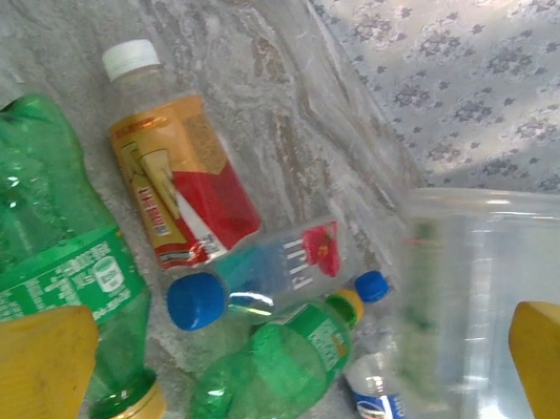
- If you packed items into a bag while scanning the picture left to right, would the blue cap near (195, 298) go in after the green bottle near (43, 246)?
1) no
2) yes
- 2) yes
- When passing the green bottle near (43, 246) over to the blue cap near (195, 298), does the object travel leftward in the photo?
1) no
2) yes
- 1) no
